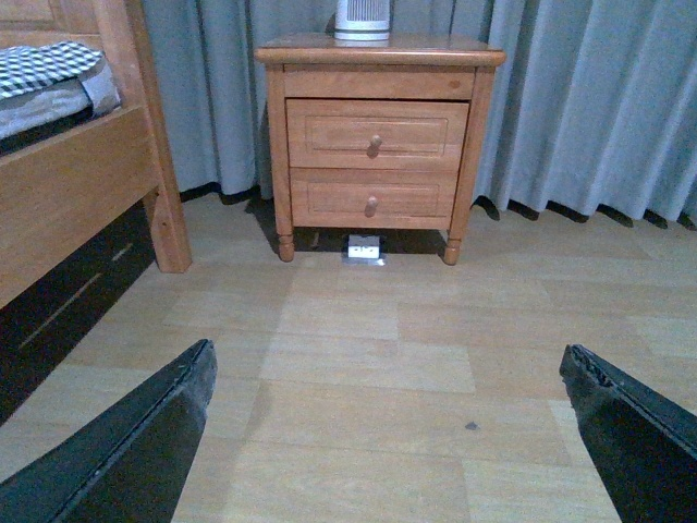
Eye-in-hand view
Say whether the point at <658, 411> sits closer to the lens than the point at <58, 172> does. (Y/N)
Y
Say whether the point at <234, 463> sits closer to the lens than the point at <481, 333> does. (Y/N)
Y
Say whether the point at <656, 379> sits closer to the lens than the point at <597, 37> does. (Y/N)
Y
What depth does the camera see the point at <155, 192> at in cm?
94.3 cm
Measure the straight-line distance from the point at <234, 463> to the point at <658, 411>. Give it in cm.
66.0 cm
